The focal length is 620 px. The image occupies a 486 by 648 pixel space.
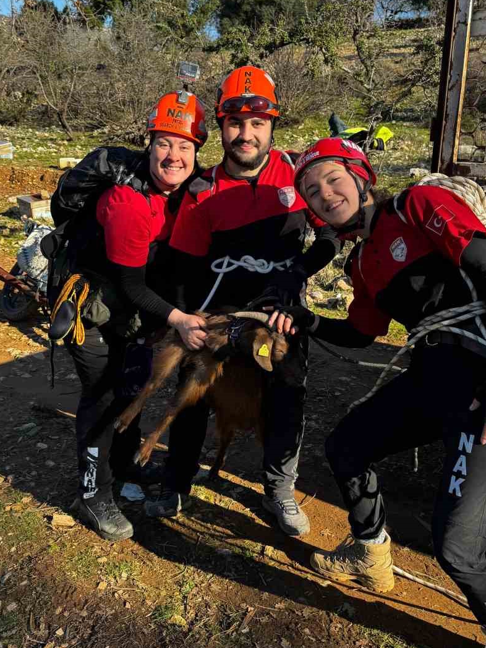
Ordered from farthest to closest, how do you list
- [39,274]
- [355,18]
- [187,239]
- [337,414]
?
[355,18] → [39,274] → [337,414] → [187,239]

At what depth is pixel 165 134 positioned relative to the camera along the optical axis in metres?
2.93

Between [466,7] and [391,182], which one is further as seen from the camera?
[391,182]

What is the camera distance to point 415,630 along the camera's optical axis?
2.94m

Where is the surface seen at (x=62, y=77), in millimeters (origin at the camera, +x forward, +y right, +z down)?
(19488, -5901, -8048)

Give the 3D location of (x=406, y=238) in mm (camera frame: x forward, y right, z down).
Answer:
(2536, 657, -349)

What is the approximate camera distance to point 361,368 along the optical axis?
5719 millimetres

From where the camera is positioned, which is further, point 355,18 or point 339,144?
point 355,18

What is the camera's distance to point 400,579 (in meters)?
3.26

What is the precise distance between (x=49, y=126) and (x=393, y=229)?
20.0 meters

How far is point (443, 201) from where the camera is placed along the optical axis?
2.44m

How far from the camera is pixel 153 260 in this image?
3204mm

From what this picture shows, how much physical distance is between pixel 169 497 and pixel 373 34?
1391 centimetres

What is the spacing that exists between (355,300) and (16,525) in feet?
7.47

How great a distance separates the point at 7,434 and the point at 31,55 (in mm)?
18776

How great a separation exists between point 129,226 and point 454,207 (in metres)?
1.39

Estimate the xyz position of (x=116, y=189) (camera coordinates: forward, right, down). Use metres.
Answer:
(2.85, -0.60, -0.63)

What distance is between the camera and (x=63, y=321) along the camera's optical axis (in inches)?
117

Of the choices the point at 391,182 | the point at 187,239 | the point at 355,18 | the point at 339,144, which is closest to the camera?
the point at 339,144

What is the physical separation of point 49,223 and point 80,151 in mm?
8146

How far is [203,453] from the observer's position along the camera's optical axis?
4388 millimetres

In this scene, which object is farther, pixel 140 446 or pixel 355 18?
pixel 355 18

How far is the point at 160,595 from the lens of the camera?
10.0 feet
